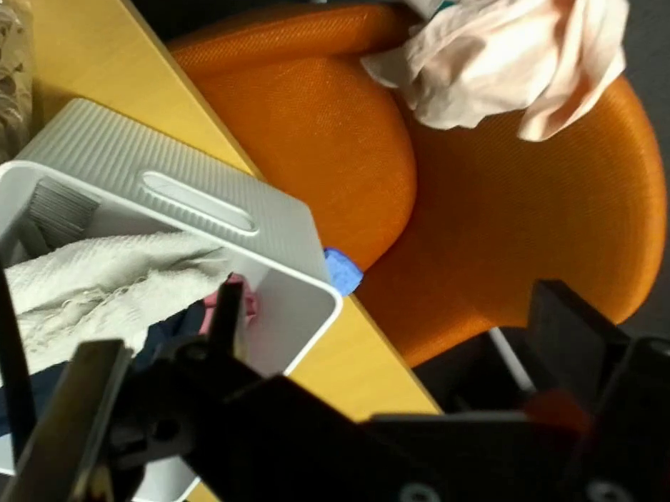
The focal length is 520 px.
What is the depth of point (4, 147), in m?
0.401
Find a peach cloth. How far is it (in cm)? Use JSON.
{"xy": [513, 51], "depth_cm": 43.4}
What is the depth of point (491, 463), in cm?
8.2
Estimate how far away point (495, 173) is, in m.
0.714
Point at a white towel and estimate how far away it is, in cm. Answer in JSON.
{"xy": [111, 285], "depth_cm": 50.3}
